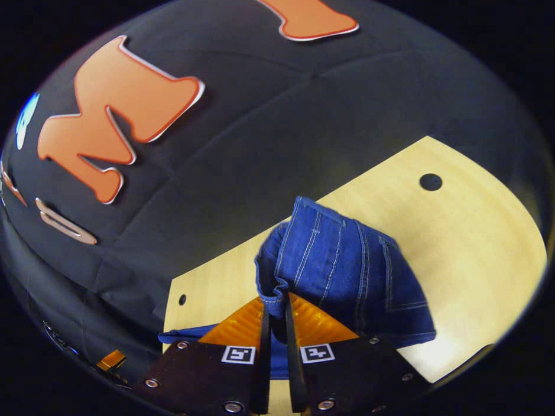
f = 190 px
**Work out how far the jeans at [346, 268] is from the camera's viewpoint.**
5.9 inches.

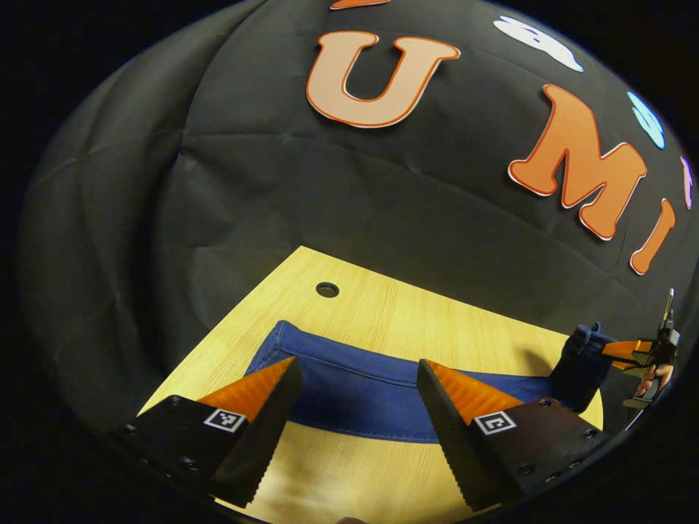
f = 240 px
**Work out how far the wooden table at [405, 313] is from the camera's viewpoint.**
21.7 inches.

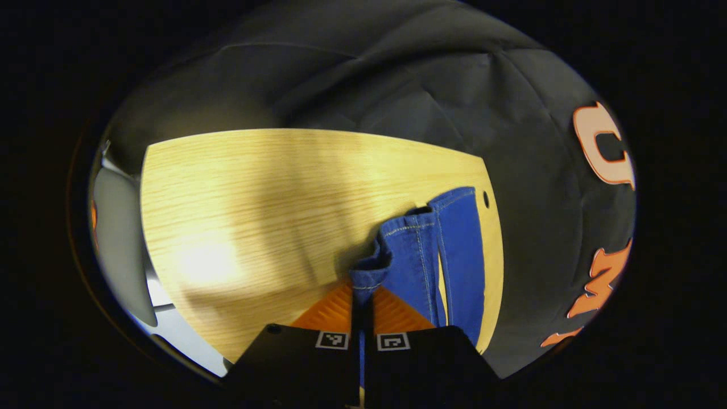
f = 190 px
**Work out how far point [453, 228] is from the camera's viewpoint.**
11.2 inches.

